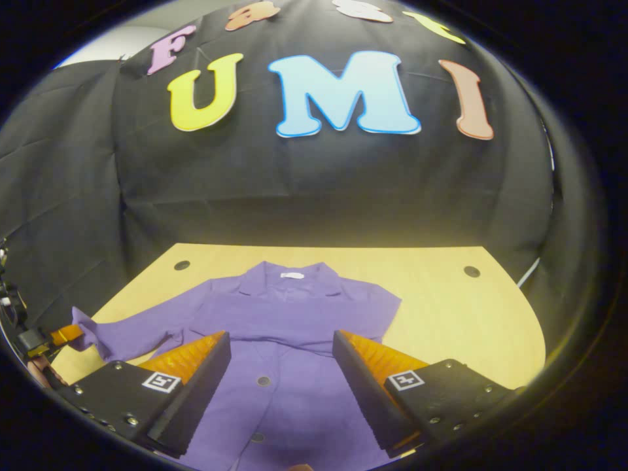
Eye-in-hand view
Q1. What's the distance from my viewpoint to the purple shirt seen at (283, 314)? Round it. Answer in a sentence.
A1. Measured from the camera, the purple shirt seen at (283, 314) is 36 cm away.

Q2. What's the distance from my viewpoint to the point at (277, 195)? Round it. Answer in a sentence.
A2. Measured from the camera, the point at (277, 195) is 55 cm away.

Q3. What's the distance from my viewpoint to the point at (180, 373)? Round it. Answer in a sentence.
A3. Measured from the camera, the point at (180, 373) is 7 cm away.

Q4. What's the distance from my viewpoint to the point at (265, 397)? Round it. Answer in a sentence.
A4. Measured from the camera, the point at (265, 397) is 20 cm away.

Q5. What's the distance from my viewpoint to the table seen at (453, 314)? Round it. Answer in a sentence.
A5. Measured from the camera, the table seen at (453, 314) is 33 cm away.

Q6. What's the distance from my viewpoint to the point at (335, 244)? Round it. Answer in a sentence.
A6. Measured from the camera, the point at (335, 244) is 61 cm away.

